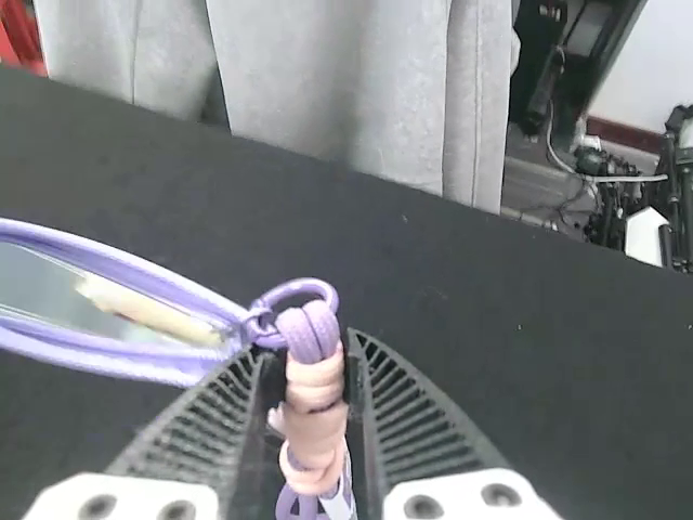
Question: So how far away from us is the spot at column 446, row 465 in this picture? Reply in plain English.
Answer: That's 0.085 m.

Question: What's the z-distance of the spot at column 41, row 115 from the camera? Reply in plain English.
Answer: I'd estimate 0.475 m.

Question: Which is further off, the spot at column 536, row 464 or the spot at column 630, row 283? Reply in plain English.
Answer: The spot at column 630, row 283, I'd say.

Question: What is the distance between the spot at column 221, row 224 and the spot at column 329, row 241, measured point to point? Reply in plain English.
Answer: Roughly 0.092 m in a straight line.

